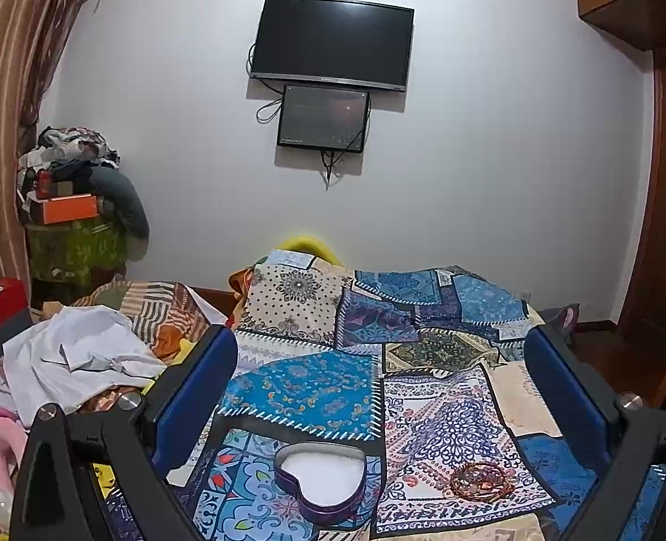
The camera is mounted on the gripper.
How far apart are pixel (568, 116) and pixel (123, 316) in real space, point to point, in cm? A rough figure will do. 228 cm
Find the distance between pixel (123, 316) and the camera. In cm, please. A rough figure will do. 95 cm, roughly.
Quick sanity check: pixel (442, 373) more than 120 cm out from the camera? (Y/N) N
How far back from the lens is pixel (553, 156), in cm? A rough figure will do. About 154 cm from the camera.
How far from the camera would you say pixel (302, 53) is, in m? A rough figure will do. It's 1.35 m away.
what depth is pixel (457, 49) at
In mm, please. Approximately 1387 mm.
